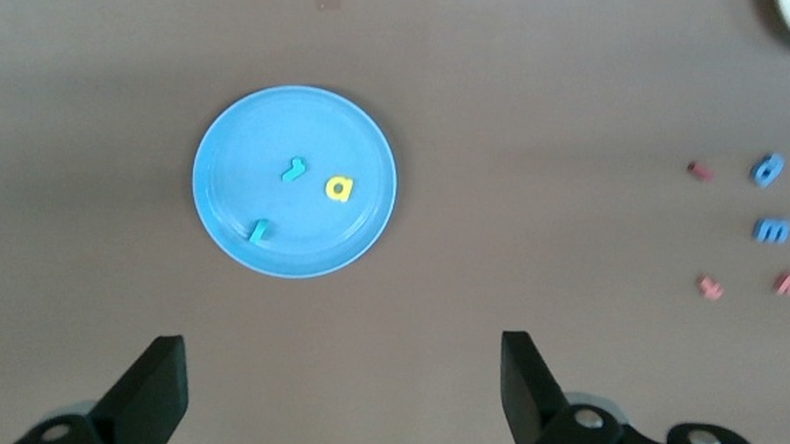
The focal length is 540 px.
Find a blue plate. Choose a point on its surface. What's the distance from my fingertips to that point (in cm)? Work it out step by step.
Where the fingertips would meet: at (347, 345), depth ≈ 16.4 cm
Blue plate: at (295, 175), depth ≈ 53.9 cm
Forward = object depth − fingertip depth = 53.9 − 16.4 = 37.5 cm
Right of the fingertips ≈ -7.5 cm
Down from the fingertips ≈ -3.0 cm
Straight-line distance = √(forward² + right² + down²) = √(37.5² + (-7.5)² + (-3.0)²) = 38.4 cm
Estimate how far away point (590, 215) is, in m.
0.596
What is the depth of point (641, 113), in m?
0.568
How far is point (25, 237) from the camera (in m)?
0.538
